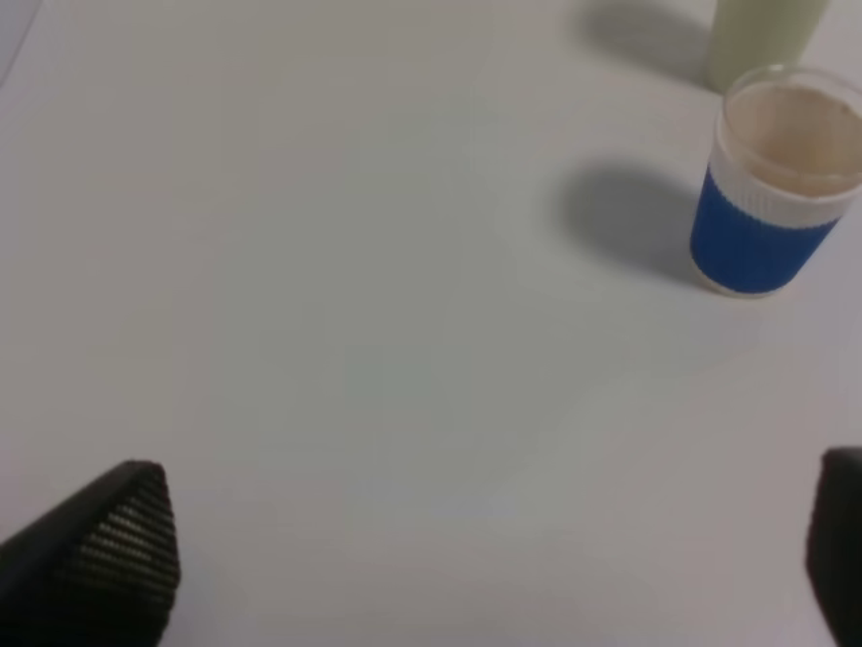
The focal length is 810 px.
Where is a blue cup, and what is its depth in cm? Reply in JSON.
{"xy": [783, 181], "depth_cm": 33.7}
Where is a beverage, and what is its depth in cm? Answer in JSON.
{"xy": [756, 33], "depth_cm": 45.7}
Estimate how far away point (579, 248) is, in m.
0.43
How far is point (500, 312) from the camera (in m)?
0.41
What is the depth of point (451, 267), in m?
0.42
